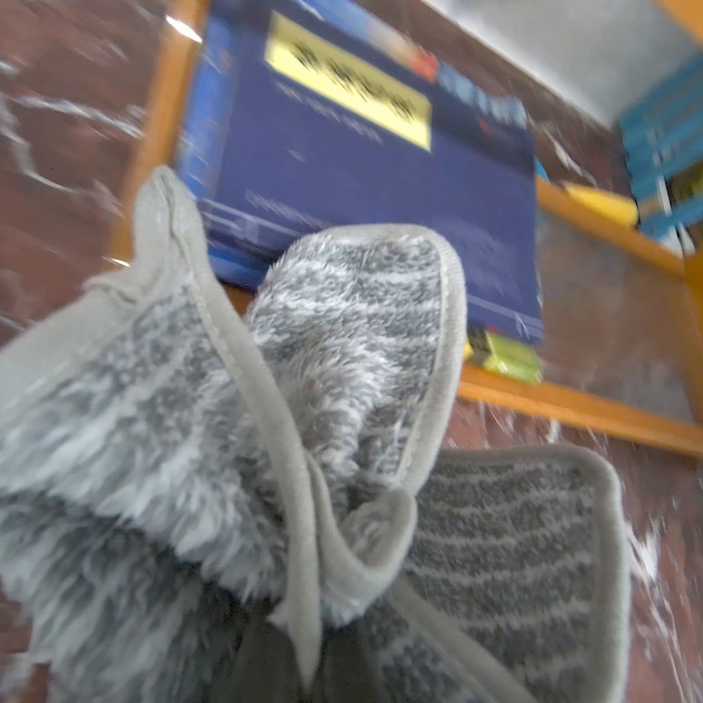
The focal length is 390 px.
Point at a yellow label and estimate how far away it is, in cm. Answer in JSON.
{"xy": [309, 60], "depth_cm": 19.1}
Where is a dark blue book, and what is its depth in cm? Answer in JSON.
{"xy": [321, 137], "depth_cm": 18.2}
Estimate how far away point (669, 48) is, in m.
0.438
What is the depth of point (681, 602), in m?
0.261
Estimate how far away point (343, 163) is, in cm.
18.3
